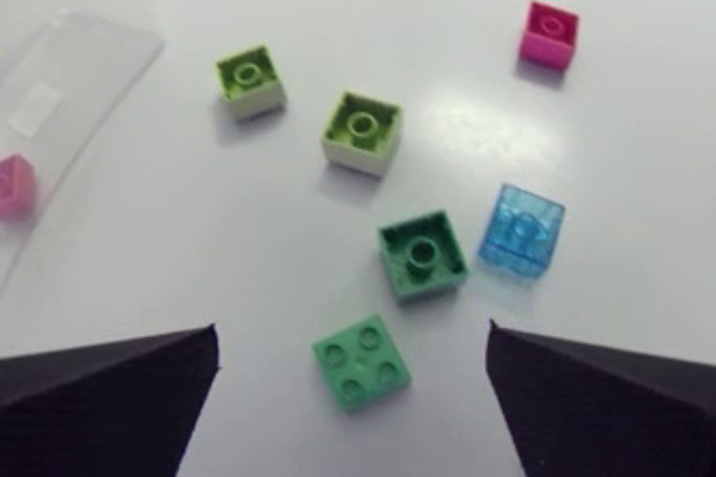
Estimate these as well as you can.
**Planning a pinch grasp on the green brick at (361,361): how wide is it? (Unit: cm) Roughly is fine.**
3

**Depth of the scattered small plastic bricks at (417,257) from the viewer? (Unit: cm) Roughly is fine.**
22

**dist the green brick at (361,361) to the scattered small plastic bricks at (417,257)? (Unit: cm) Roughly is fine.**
5

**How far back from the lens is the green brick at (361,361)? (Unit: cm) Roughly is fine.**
19

